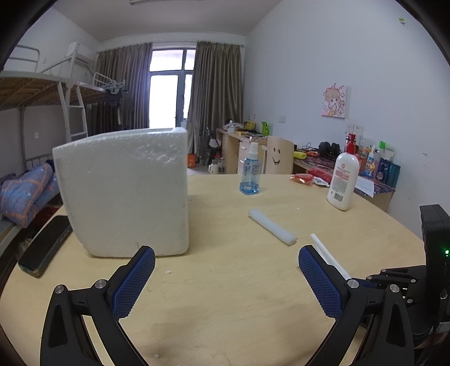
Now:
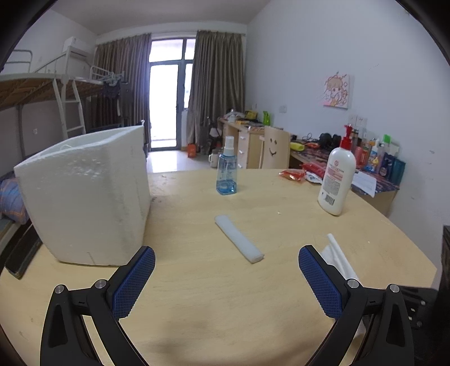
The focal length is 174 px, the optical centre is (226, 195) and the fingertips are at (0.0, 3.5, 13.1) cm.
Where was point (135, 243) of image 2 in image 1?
[188, 232]
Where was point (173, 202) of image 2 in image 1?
[204, 200]
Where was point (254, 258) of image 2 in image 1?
[291, 241]
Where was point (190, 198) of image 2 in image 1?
[219, 196]
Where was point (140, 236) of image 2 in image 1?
[188, 227]
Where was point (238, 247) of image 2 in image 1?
[274, 233]
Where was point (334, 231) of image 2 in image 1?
[345, 223]
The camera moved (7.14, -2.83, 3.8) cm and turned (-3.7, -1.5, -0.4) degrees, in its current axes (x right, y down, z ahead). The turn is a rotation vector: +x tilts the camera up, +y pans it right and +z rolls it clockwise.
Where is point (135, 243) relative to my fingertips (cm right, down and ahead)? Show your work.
Match in image 1: (188, 232)
Lens distortion: too large to triangulate
Estimated depth ≈ 19.8 cm
Right of the camera ≈ -11.9 cm
Down from the camera ≈ 6.3 cm
From the fingertips = (right, down, depth) - fingertips = (-11.9, 6.3, 19.8) - (0.0, 3.5, 13.1) = (-11.9, 2.8, 6.7) cm
Between the fingers? no
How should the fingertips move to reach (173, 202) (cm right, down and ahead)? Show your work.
Match in image 1: (204, 200)
Lens distortion: small
Corrected for the turn = (204, 200) rotated by (3.7, 1.5, 0.4) degrees = (209, 189)
Disparity in x = 209 - 173 = 36 px
Pixels from centre = 209 - 226 = -17 px
Depth = (focal length * move right - pixels from centre * move ahead) / disparity = (174 * 7.14 - (-17) * 3.8) / 36 = (1242.36 - (-64.6)) / 36 = 1306.96 / 36 = 36.3 cm
Right of the camera ≈ -11.4 cm
Down from the camera ≈ 1.4 cm
From the fingertips = (right, down, depth) - fingertips = (-11.4, 1.4, 36.3) - (0.0, 3.5, 13.1) = (-11.4, -2.1, 23.2) cm
Between the fingers? no
